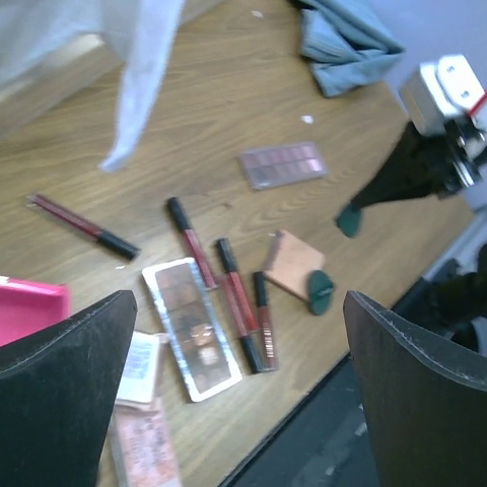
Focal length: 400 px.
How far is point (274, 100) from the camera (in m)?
0.567
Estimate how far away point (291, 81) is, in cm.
60.4
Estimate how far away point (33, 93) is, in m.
0.347
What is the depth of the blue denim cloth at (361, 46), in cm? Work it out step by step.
True size ~ 15.1 cm
Endpoints: (301, 49), (399, 45)
Size in the image = sqrt((399 - 301)**2 + (49 - 45)**2) = 98 px
Depth = focal length * true size / size in the image = 400 * 15.1 / 98 = 61.6 cm
